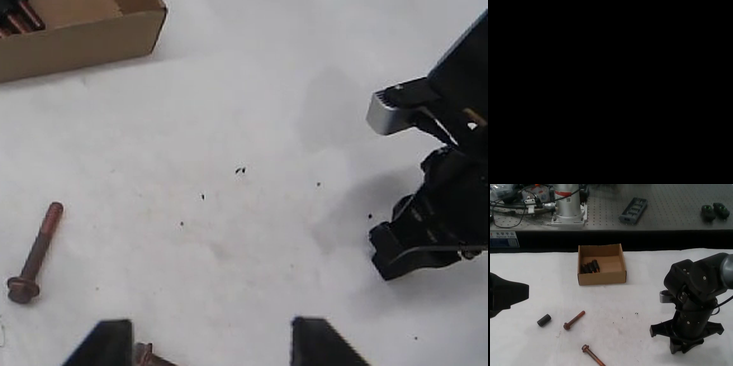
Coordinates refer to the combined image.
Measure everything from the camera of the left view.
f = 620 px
How much distance separates the camera from the spot at pixel (184, 49) (millimetres)?
Answer: 548
What's the depth of the spot at pixel (473, 183) in this frame (millimetres)?
Answer: 412
What's nearer the camera in this picture, the spot at pixel (189, 11) or the spot at pixel (67, 169)?
Answer: spot at pixel (67, 169)
